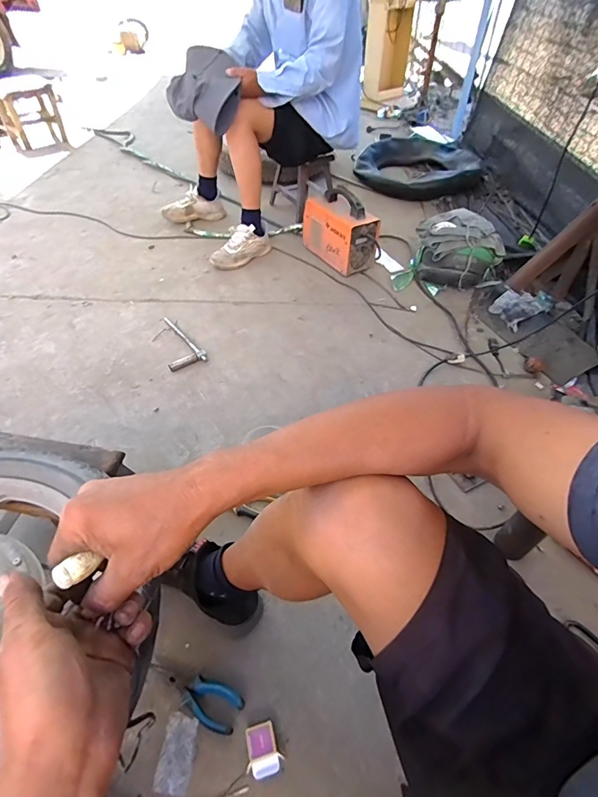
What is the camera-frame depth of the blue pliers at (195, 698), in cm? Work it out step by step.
Opposite edges: (150, 666), (244, 708)
Physical size parallel to the image plane ≈ 15.9 cm
Size in pixels = √((244 − 150)² + (708 − 666)²) = 103 px
Focal length ≈ 400 px
Distance = focal length × physical size ÷ size in pixels = 400 × 15.9 ÷ 103 = 61.7 cm
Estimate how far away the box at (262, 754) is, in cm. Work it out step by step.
Opposite edges: (253, 725), (270, 777)
Physical size parallel to the image plane ≈ 7.9 cm
Size in pixels = √((270 − 253)² + (777 − 725)²) = 55 px
Distance = focal length × physical size ÷ size in pixels = 400 × 7.9 ÷ 55 = 57.5 cm
